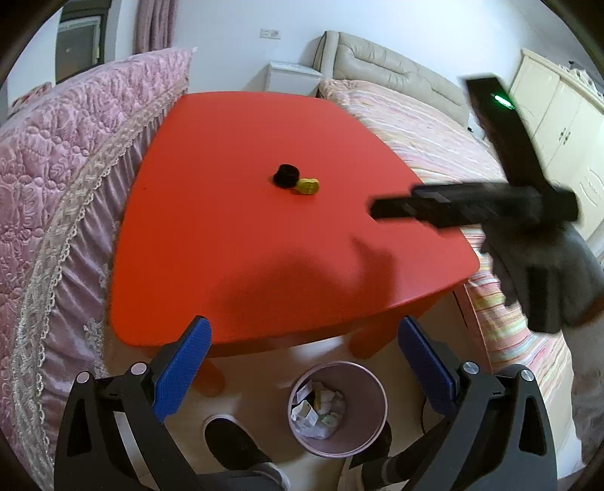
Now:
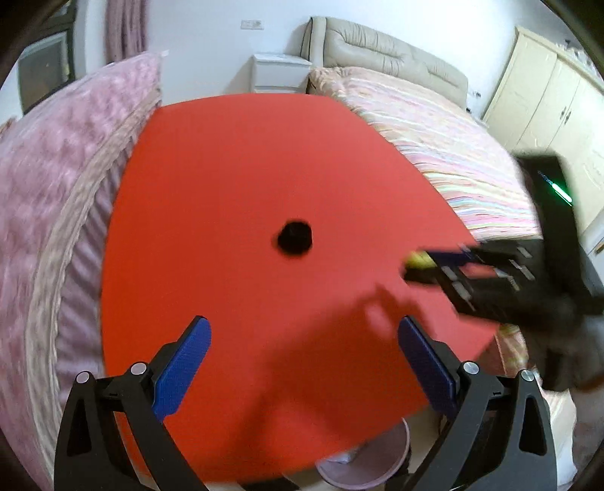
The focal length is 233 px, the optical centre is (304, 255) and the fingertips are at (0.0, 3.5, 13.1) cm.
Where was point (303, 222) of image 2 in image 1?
[294, 166]
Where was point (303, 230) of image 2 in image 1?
[294, 171]
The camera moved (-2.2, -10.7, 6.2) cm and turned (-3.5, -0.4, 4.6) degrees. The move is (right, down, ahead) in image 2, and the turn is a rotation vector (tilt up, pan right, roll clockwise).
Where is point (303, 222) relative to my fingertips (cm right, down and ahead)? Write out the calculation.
In image 1: (294, 166)
Lens distortion: small
With the camera's turn undone = (294, 166) rotated by (3.5, 0.4, -4.6) degrees = (288, 150)
Disparity in y = 150 − 222 = -72 px
Pixels from centre = 150 − 255 = -105 px
Depth = (focal length × move down − pixels from centre × move ahead) ÷ disparity = (233 × (-10.7) − (-105) × 6.2) ÷ (-72) = (-2493.1 − (-651)) ÷ (-72) = -1842.1 ÷ (-72) = 25.6 cm
Right of the camera = (x − centre x) × depth ÷ focal length = (303 − 304) × 25.6 ÷ 233 = -0.1 cm
Down from the camera = (y − centre y) × depth ÷ focal length = (222 − 255) × 25.6 ÷ 233 = -3.6 cm
From the fingertips = (right, down, depth) − fingertips = (-0.1, -3.6, 25.6) − (0.0, 3.5, 13.1) = (-0.1, -7.1, 12.5) cm
Is that point where the fingertips would close? no
